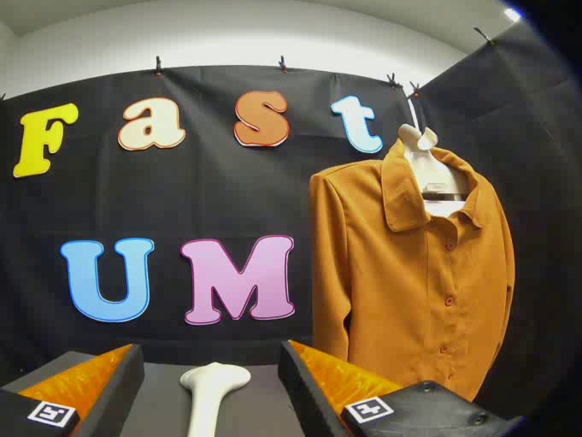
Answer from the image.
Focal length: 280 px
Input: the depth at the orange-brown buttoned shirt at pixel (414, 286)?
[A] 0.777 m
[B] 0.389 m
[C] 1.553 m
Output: B
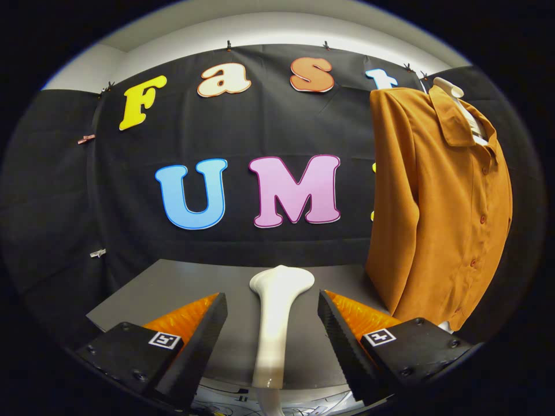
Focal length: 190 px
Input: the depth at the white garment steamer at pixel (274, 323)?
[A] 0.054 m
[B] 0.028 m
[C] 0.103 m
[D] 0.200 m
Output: D
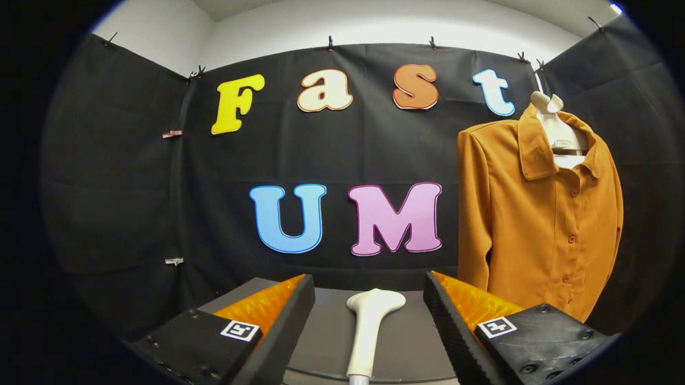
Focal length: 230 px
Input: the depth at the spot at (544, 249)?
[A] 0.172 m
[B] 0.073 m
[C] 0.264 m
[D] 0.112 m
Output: C
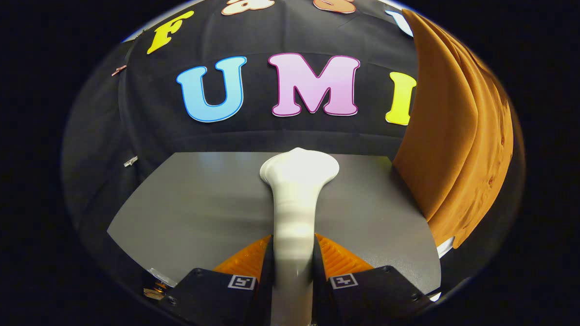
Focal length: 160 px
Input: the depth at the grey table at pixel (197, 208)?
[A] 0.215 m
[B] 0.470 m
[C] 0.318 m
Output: A
